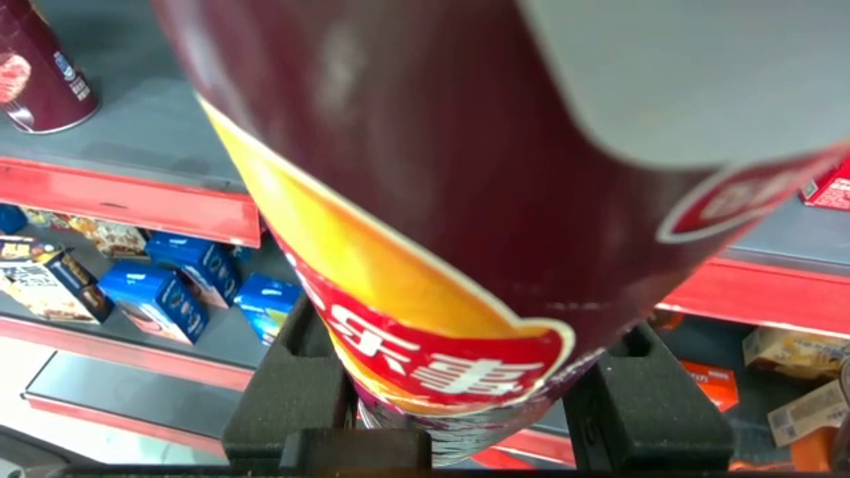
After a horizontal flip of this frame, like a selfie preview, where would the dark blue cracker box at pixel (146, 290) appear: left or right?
Right.
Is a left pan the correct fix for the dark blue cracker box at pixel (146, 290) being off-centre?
Yes.
